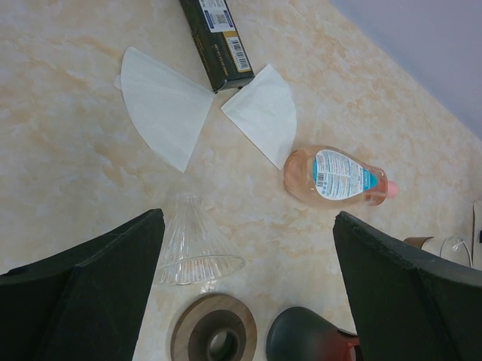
<question>Side offset from my fingertips to the black box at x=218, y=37? Answer in a sentence.</question>
<answer>The horizontal offset in the image from the tool tip to the black box is 1.4 in left.</answer>
<question>What's the spacing between the jaw tips and the pink bottle? Answer in a sentence.</question>
<answer>The gap between the jaw tips and the pink bottle is about 10.9 in.</answer>
<question>How far in the gripper's pointing direction does the black box lie beyond the fingertips? Answer in a sentence.</question>
<answer>Depth-wise, along the approach, the black box lies in front of the fingers by 10.9 in.</answer>
